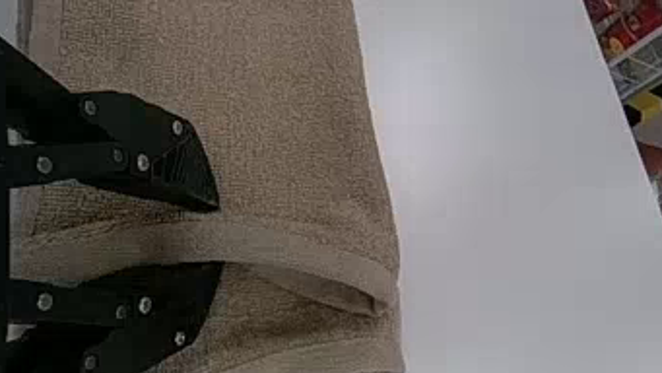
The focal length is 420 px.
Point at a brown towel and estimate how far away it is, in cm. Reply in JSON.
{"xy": [247, 63], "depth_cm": 23.9}
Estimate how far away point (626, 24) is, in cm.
144.8
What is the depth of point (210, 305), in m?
0.18
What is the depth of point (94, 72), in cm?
20.4
